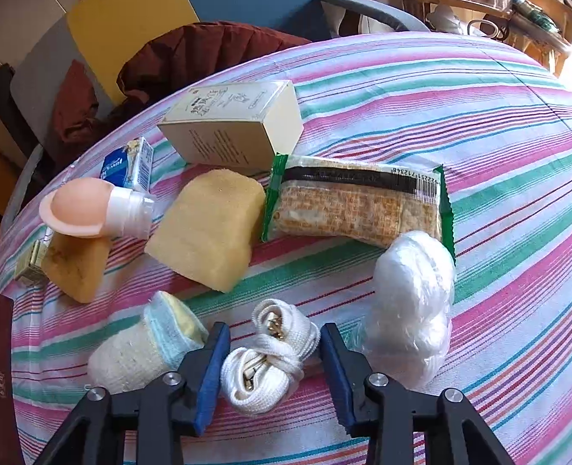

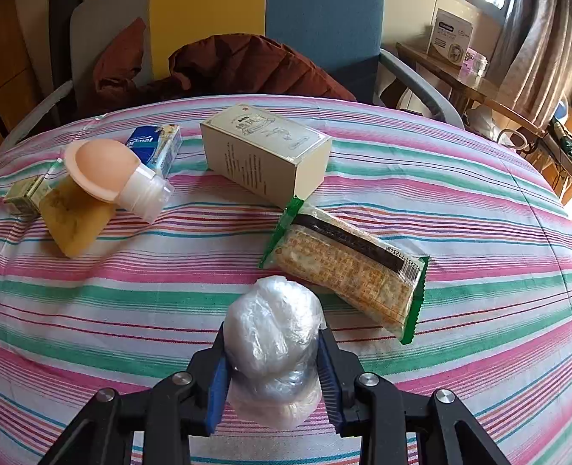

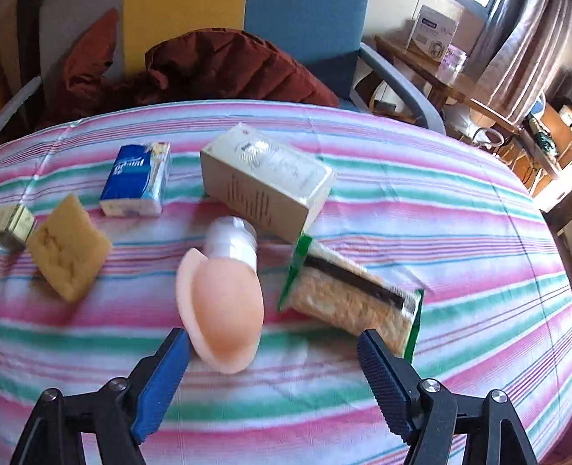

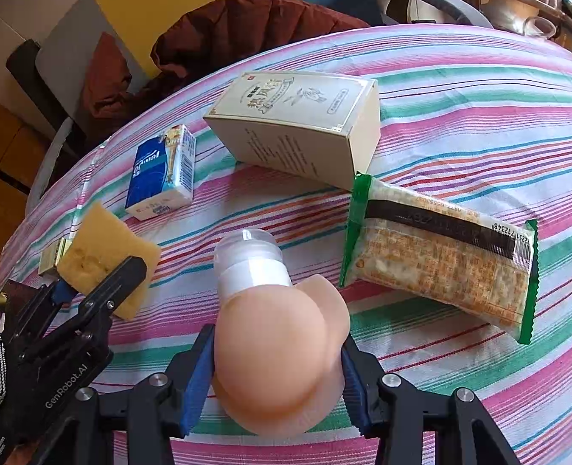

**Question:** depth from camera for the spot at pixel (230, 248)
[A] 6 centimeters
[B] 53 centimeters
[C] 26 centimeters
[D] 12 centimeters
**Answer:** [D]

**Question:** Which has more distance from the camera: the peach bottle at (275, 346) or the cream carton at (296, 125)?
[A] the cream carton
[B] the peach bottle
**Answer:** [A]

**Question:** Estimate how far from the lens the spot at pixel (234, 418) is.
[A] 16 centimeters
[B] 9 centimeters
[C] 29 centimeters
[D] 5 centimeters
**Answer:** [B]

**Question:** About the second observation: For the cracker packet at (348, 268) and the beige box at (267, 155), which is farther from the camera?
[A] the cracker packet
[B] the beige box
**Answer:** [B]

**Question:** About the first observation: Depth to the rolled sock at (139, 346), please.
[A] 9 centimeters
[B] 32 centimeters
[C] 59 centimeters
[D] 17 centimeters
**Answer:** [A]

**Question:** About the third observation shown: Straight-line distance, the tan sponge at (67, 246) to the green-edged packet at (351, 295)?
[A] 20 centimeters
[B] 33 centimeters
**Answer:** [A]

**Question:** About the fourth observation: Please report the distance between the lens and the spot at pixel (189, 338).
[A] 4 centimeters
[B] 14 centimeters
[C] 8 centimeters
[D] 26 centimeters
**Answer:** [B]

